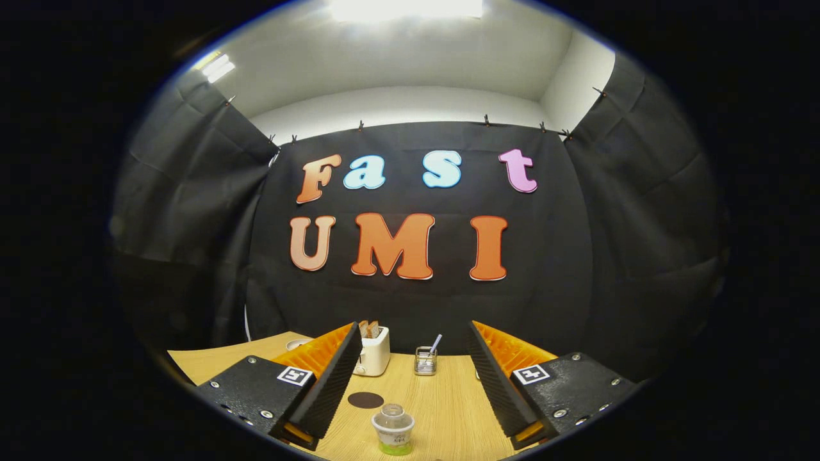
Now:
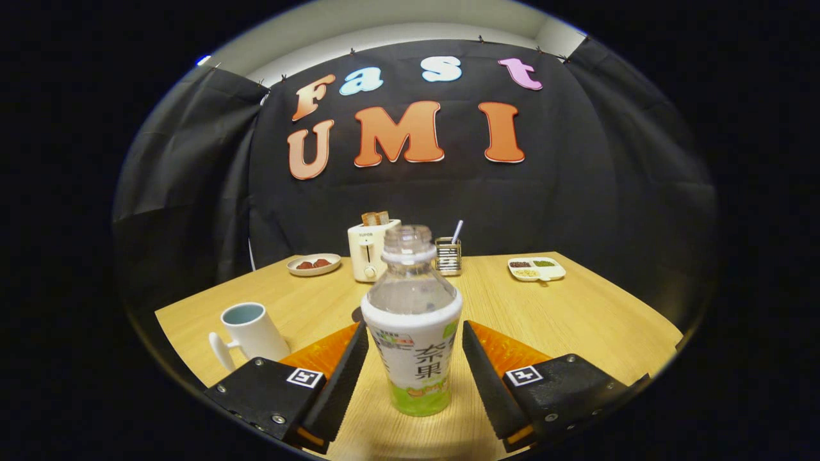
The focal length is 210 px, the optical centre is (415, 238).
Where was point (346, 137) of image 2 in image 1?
[345, 239]
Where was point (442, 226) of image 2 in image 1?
[423, 333]
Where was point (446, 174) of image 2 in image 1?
[432, 291]
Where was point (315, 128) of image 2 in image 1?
[317, 220]
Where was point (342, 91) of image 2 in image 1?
[346, 181]
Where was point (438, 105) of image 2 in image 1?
[433, 219]
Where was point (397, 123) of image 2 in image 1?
[393, 236]
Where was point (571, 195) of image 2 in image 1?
[545, 304]
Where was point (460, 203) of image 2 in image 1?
[441, 317]
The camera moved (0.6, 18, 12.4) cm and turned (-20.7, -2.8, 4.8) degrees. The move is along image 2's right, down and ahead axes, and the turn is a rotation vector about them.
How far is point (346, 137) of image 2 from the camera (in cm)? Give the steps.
Same point in image 1: (345, 239)
Lens distortion: too large to triangulate
Estimated depth ~ 72.9 cm
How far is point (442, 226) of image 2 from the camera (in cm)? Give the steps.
Same point in image 1: (423, 333)
Lens distortion: too large to triangulate
Estimated depth ~ 71.4 cm
